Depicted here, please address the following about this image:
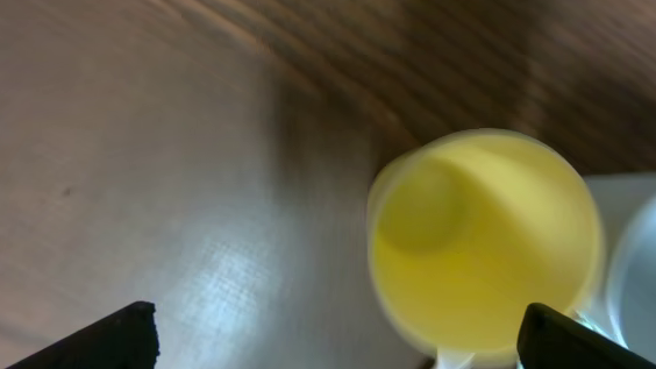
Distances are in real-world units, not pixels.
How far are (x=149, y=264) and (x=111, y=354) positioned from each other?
0.422 feet

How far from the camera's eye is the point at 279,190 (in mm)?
196

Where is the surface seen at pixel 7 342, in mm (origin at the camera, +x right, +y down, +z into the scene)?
(-173, 85, 203)

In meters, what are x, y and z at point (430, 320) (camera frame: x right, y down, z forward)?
(0.041, 0.054, 0.148)

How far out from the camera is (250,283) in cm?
20.2

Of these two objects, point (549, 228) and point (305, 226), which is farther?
point (305, 226)

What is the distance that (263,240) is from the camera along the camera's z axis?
19.9 centimetres

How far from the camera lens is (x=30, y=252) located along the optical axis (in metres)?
0.20

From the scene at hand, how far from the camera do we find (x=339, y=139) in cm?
19.4

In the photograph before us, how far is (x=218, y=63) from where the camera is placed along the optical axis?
0.19m

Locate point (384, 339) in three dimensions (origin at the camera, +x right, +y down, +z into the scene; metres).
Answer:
(0.031, 0.086, 0.207)

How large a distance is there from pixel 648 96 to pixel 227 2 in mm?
222

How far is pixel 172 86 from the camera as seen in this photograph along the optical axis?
0.621 ft

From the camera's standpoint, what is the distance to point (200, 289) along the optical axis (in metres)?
0.20

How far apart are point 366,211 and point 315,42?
0.09 meters

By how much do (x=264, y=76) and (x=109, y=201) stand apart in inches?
4.04

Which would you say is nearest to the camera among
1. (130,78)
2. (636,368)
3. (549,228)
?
(636,368)

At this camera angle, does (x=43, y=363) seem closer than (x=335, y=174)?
Yes

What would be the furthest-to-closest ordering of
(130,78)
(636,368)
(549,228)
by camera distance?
(130,78) > (549,228) > (636,368)

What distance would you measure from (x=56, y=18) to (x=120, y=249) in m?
0.12

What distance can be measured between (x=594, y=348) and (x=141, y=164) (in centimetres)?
19.5

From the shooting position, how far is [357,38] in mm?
189

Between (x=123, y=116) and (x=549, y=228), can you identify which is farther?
(x=123, y=116)
